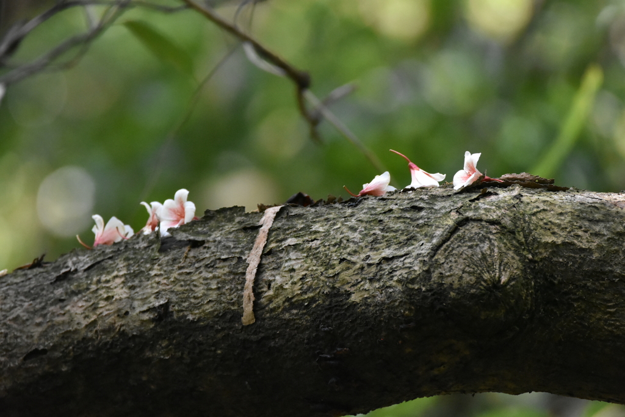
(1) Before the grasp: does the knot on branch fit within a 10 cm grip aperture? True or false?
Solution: True.
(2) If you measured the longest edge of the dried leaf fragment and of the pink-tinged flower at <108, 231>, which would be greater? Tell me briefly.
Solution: The dried leaf fragment, I'd say.
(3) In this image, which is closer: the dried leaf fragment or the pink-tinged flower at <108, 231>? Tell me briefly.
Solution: the dried leaf fragment
